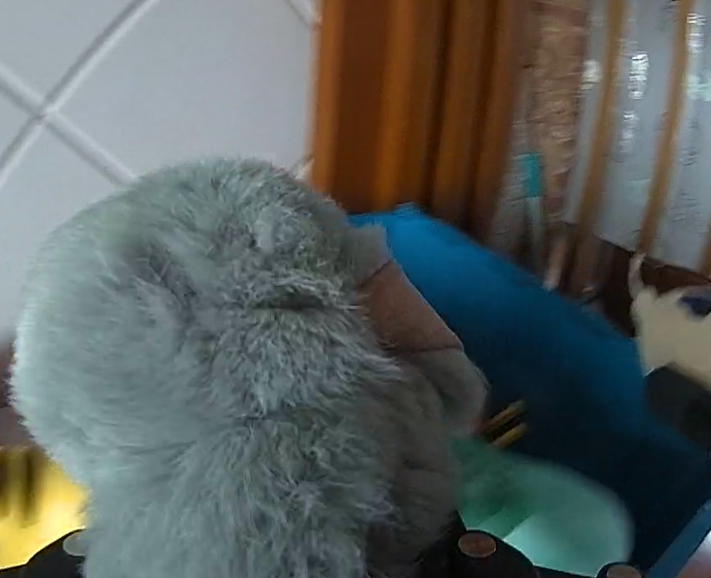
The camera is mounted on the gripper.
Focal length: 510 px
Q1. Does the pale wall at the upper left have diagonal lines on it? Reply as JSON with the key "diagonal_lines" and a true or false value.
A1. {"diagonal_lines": true}

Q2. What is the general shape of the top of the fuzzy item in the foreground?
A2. It is rounded, like a dome.

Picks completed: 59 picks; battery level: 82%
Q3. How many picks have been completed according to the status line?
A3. The status line says 59 picks have been completed.

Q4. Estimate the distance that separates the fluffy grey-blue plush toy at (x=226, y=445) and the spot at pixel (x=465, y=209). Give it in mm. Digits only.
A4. 1075

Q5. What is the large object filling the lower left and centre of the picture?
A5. It is a fluffy grey-green or grey-blue item that looks like a plush toy.

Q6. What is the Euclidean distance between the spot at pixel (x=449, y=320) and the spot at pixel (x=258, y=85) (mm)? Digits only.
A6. 492

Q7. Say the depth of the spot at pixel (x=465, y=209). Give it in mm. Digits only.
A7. 1094

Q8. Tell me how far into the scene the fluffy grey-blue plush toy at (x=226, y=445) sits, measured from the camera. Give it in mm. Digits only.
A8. 70

